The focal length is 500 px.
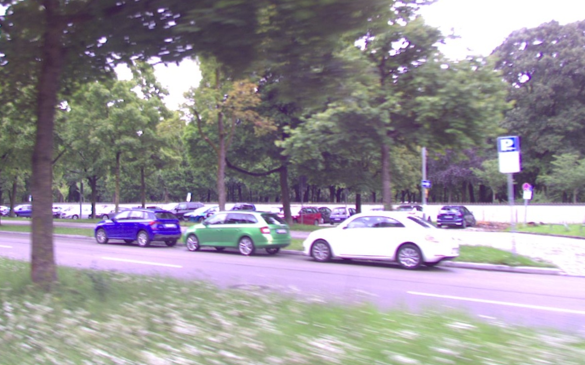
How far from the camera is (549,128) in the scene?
54246mm

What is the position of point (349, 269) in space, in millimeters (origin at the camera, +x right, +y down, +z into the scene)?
(1450, 2261, 13729)

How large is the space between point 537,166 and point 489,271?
44.8 meters

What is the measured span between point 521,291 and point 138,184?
29.5m

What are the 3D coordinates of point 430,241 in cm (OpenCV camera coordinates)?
(338, 143, 1322)

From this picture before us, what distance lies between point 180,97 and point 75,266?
10.2 metres

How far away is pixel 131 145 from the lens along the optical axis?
23600 millimetres

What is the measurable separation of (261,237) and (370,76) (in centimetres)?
1117

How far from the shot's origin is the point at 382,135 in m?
16.3

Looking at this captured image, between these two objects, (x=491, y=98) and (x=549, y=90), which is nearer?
(x=491, y=98)

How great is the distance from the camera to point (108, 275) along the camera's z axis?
10.9 metres

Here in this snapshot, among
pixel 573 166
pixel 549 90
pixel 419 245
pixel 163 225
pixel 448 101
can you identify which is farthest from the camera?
pixel 549 90

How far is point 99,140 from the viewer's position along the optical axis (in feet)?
77.2

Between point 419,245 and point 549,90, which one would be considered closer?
point 419,245

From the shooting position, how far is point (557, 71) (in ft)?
172

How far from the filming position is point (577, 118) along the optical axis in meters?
53.1

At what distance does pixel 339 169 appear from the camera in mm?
27876

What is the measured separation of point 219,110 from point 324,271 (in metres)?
10.7

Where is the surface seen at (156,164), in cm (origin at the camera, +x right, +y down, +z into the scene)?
(-982, -127, 3505)

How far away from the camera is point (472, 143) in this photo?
53.1 ft

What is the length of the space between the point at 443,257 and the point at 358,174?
1723cm

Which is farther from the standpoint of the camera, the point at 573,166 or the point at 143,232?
the point at 573,166

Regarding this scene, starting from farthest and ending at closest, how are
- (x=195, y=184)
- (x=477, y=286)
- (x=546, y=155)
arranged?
(x=195, y=184) → (x=546, y=155) → (x=477, y=286)
